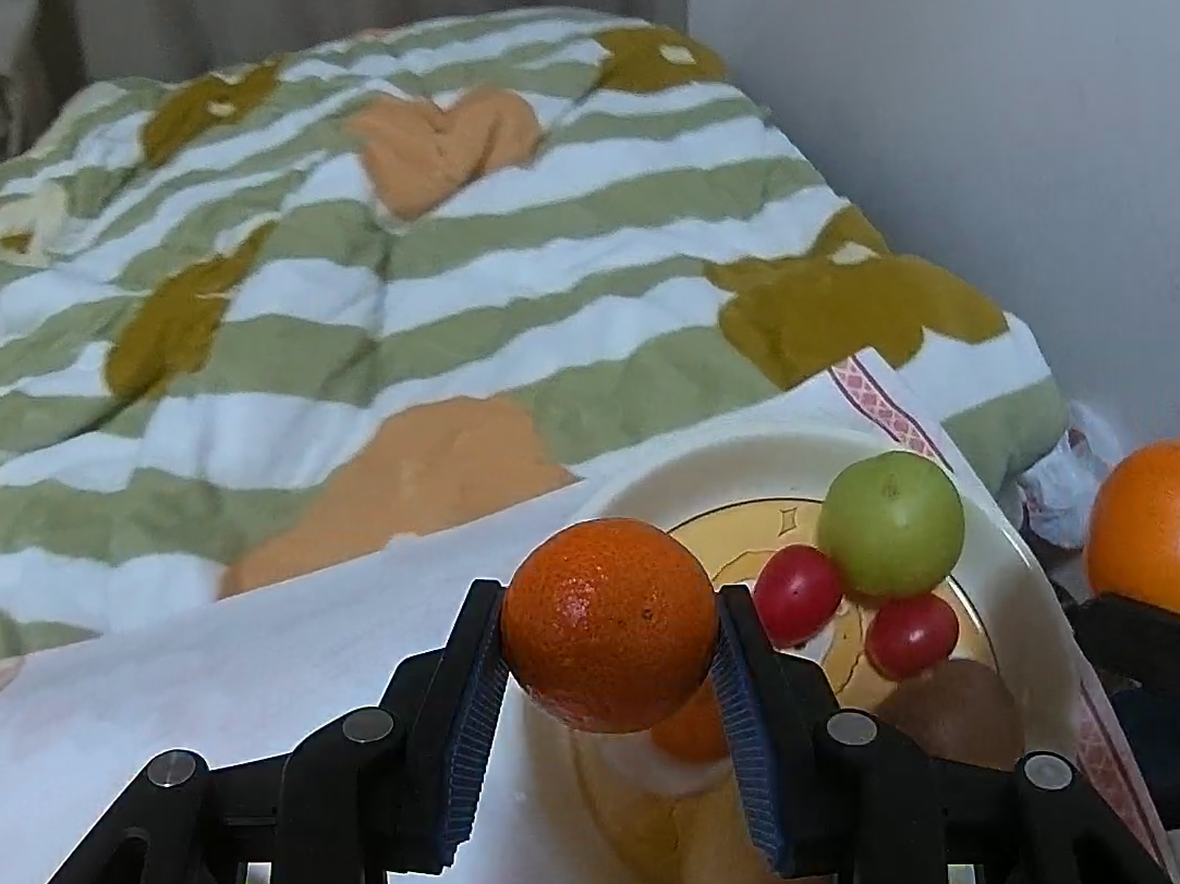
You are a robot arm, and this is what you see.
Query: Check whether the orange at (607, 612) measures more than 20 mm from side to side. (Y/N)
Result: Y
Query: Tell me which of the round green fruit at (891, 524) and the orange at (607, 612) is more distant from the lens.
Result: the round green fruit
